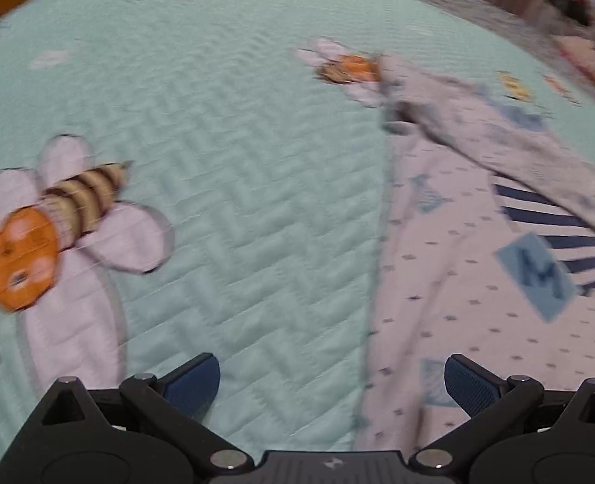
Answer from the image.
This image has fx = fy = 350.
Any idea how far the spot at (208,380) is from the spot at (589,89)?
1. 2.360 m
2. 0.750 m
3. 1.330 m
3.
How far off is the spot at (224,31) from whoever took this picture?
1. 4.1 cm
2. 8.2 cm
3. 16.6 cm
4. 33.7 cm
4.
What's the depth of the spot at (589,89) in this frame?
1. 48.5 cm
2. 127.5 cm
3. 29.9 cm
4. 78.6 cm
4.
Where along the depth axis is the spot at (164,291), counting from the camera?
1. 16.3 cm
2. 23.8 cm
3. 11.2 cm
1.
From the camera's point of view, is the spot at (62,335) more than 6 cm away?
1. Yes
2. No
1.
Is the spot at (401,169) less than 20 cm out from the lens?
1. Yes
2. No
2.
